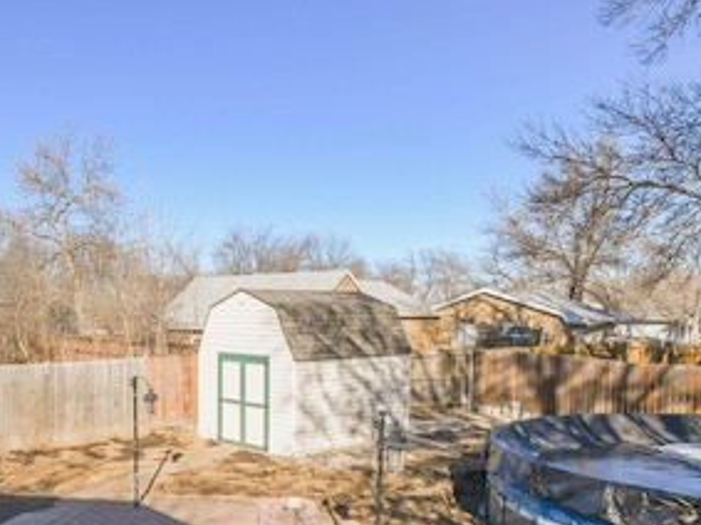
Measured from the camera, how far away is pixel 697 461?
11539mm

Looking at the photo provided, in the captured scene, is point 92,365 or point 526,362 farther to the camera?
point 526,362

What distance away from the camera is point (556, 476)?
28.5 ft

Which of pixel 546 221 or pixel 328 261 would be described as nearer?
pixel 546 221

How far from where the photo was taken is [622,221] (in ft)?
52.4

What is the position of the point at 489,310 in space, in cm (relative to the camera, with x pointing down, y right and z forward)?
(257, 654, 3707)

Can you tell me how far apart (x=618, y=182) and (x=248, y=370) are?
824cm

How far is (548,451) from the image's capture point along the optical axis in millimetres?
11944

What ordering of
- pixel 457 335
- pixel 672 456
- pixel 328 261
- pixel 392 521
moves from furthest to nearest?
pixel 328 261 → pixel 457 335 → pixel 672 456 → pixel 392 521

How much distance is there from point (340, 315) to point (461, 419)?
244 inches

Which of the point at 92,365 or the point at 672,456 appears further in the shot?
the point at 92,365

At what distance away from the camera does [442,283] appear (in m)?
62.5

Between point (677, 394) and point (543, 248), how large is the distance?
18255 mm

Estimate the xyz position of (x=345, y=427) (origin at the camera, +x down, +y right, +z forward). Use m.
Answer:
(3.45, -0.14, 14.90)

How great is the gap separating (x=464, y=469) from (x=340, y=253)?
50874mm

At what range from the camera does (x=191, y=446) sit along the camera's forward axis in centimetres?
1420

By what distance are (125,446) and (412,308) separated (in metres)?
23.5

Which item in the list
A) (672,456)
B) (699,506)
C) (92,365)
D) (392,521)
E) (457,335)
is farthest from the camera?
(457,335)

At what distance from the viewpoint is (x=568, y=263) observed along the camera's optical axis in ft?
120

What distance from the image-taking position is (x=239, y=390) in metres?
14.6

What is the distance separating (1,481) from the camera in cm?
1075

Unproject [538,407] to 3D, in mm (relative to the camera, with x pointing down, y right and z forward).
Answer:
(4042, 4995, 20431)

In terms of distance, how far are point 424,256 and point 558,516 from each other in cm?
5717
